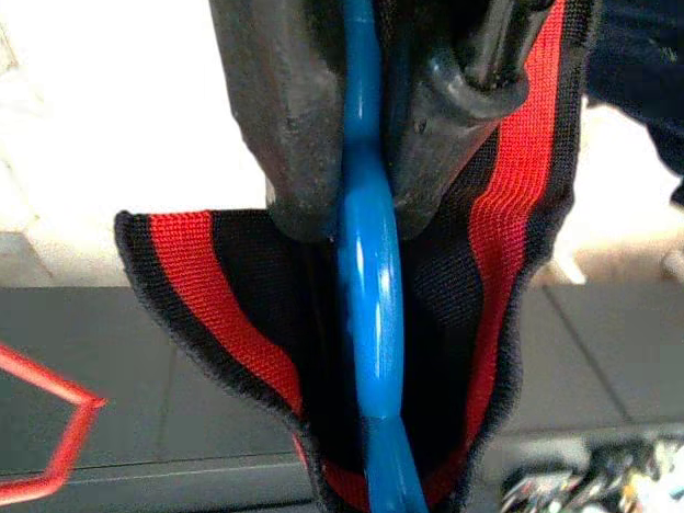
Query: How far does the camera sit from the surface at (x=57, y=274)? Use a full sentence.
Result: From the lens, the surface at (x=57, y=274) is about 101.1 cm away.
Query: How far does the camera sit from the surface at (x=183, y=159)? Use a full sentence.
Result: From the lens, the surface at (x=183, y=159) is about 87.5 cm away.
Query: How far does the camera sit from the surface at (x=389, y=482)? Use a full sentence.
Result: From the lens, the surface at (x=389, y=482) is about 7.9 cm away.
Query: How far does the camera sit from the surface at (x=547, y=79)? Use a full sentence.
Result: From the lens, the surface at (x=547, y=79) is about 8.9 cm away.
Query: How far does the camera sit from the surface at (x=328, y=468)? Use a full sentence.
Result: From the lens, the surface at (x=328, y=468) is about 9.1 cm away.
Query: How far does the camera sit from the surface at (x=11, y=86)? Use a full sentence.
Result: From the lens, the surface at (x=11, y=86) is about 74.8 cm away.
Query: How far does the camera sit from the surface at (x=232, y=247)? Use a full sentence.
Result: The surface at (x=232, y=247) has a depth from the camera of 9.0 cm.
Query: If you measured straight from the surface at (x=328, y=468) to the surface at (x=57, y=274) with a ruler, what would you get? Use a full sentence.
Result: The segment joining the surface at (x=328, y=468) and the surface at (x=57, y=274) has a length of 113.2 cm.
